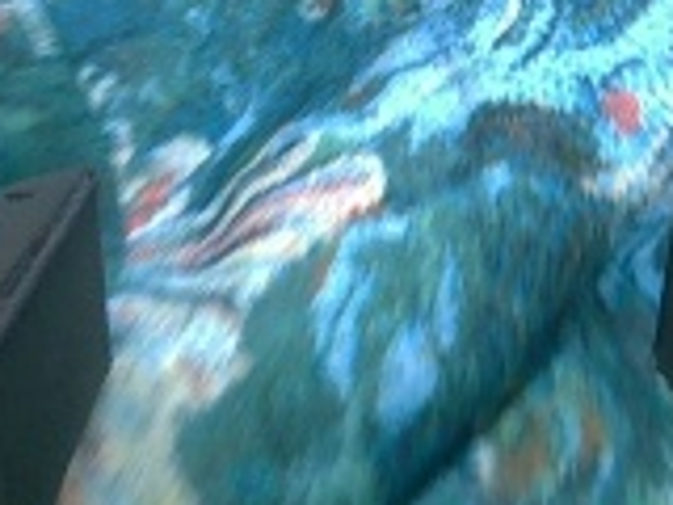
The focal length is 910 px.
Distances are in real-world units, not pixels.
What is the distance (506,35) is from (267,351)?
5.8 cm

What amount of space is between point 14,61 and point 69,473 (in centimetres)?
7.9

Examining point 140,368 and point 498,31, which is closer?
point 140,368

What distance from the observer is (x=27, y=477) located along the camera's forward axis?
0.075m

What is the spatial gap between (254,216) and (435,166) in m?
0.025

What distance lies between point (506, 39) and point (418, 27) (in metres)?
0.014

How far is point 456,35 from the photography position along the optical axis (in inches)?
5.19

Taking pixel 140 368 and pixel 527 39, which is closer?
pixel 140 368

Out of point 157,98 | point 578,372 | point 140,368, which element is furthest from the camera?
point 157,98

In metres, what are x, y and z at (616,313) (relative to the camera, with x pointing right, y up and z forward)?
(0.033, -0.007, 0.110)

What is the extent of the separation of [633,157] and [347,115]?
0.127 feet

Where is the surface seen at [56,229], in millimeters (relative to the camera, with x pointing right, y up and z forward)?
(-26, 2, 85)

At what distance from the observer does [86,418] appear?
3.85 inches

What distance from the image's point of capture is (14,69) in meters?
0.149

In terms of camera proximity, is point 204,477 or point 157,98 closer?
point 204,477

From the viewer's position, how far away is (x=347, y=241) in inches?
4.48

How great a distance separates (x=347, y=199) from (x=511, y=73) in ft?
0.098

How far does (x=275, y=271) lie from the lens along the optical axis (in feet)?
0.370

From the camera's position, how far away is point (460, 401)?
11.0cm

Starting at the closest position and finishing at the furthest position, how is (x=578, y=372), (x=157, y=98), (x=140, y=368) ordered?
(x=140, y=368)
(x=578, y=372)
(x=157, y=98)

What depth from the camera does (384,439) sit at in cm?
10.6

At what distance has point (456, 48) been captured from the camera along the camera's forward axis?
0.428 feet

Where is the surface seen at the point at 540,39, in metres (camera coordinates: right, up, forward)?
(0.029, 0.030, 0.128)
